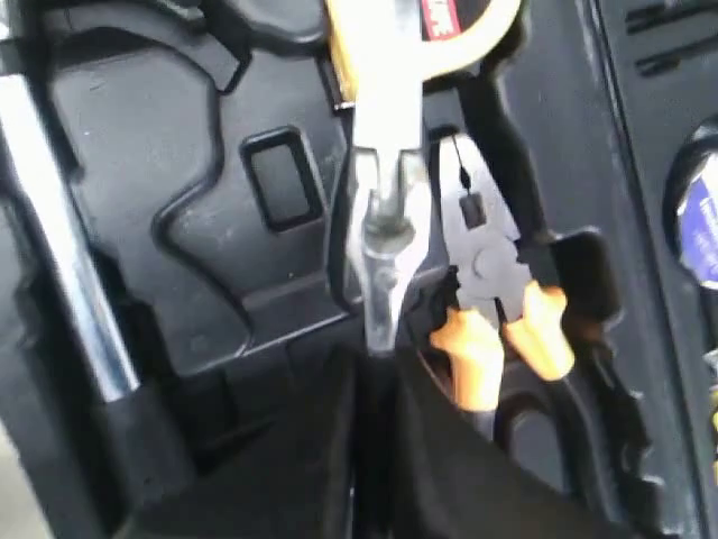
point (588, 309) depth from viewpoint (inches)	7.1
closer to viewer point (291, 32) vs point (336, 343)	point (291, 32)
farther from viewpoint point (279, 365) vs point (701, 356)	point (701, 356)
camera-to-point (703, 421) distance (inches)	7.5
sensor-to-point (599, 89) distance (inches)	6.6
